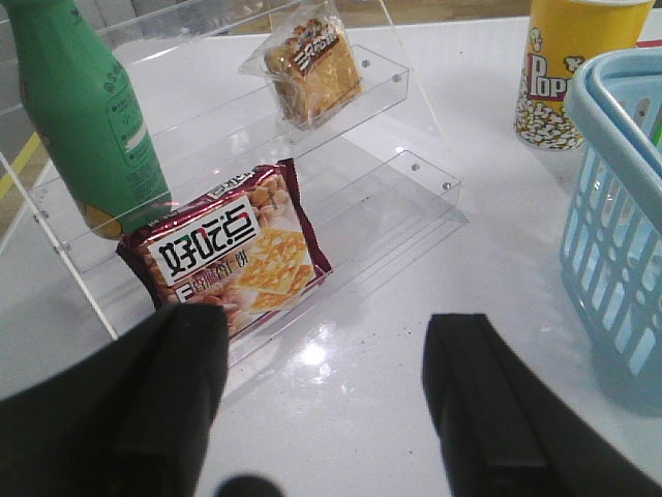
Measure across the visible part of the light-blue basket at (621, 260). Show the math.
Actual size ≈ 24.5 cm
Edges: (610, 53), (610, 382)
Size in the image = 382 - 53 = 329 px
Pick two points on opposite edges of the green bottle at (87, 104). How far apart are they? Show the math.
Actual size ≈ 6.4 cm
Edges: (36, 131), (130, 83)
Size in the image = √((130 - 36)² + (131 - 83)²) = 106 px
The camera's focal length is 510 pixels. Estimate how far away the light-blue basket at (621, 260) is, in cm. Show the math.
Distance from the camera = focal length × actual size / size in the image = 510 × 24.5 / 329 = 38.0 cm
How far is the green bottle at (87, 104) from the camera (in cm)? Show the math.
Distance from the camera = focal length × actual size / size in the image = 510 × 6.4 / 106 = 30.8 cm
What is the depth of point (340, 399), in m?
0.393
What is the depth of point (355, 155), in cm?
61.0
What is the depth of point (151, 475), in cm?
7.0
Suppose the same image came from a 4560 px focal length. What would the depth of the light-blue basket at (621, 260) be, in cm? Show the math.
Distance from the camera = focal length × actual size / size in the image = 4560 × 24.5 / 329 = 339.6 cm
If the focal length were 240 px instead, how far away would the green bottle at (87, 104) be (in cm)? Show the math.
Distance from the camera = focal length × actual size / size in the image = 240 × 6.4 / 106 = 14.5 cm
